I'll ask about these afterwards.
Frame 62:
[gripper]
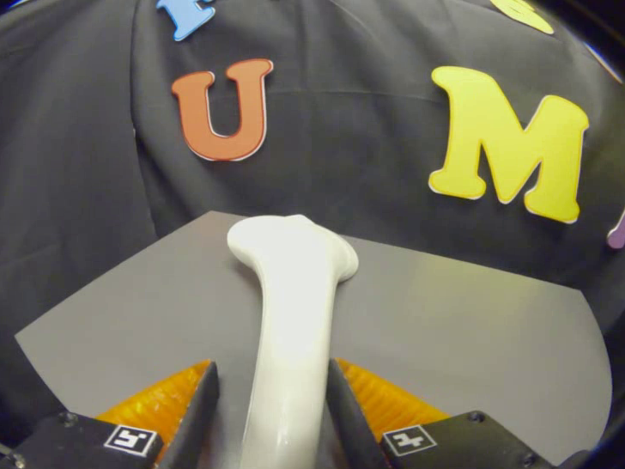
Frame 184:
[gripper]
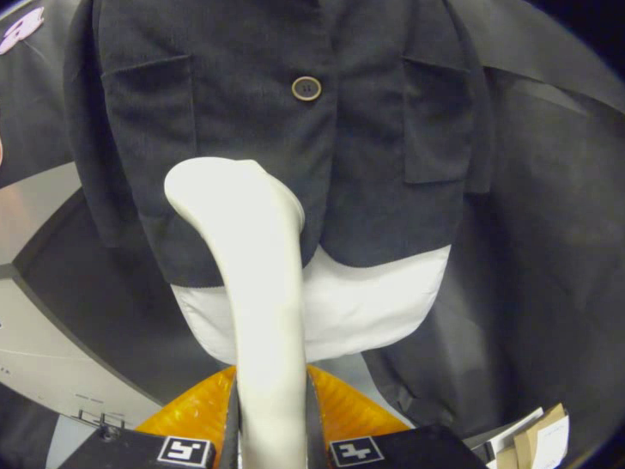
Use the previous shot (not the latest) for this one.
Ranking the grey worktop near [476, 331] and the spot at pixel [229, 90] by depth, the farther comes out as the spot at pixel [229, 90].
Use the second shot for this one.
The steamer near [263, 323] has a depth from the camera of 112 mm.
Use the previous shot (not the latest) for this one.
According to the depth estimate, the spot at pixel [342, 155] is 537 mm from the camera.
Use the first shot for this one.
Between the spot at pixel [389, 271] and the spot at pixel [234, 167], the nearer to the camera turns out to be the spot at pixel [389, 271].
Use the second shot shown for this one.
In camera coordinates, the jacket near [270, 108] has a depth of 190 mm.
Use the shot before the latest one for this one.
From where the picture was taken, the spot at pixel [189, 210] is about 673 mm away.
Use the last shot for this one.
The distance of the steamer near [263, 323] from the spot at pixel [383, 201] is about 181 mm.
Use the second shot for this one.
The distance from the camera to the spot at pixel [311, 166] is 218 mm.
